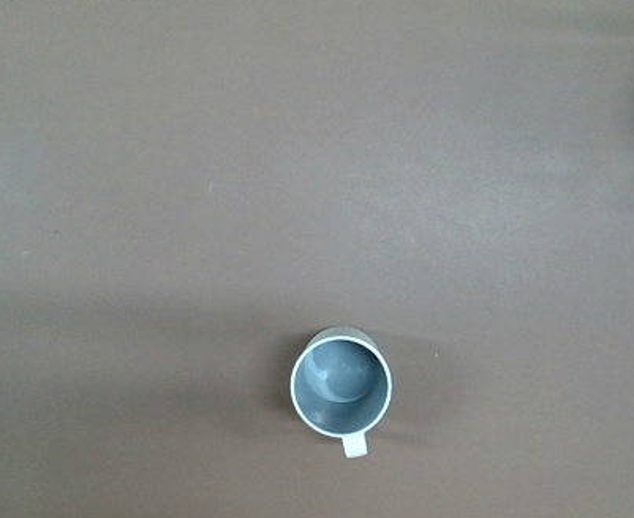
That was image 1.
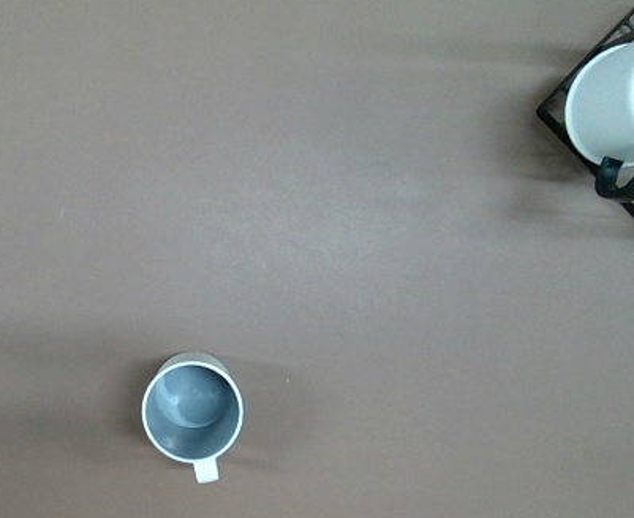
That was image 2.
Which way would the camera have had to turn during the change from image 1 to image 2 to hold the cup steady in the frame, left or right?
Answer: left
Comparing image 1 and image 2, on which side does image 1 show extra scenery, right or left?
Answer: left
